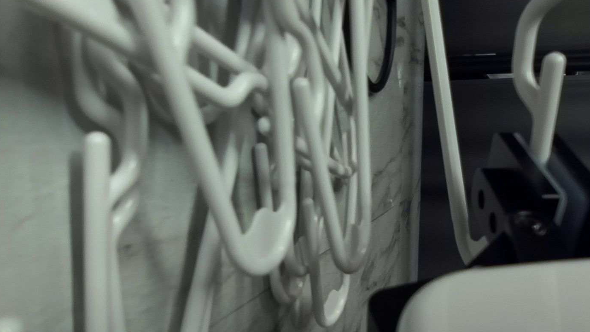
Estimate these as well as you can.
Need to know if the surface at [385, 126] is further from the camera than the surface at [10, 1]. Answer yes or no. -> yes
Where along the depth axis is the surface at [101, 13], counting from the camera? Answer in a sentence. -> I'd estimate 9.4 centimeters.
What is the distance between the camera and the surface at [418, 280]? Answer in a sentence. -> I'd estimate 80.5 centimeters.
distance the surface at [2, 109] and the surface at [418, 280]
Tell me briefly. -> Somewhere around 78.9 centimeters.
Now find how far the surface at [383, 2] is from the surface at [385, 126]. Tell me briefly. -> Straight line: 12.4 centimeters.
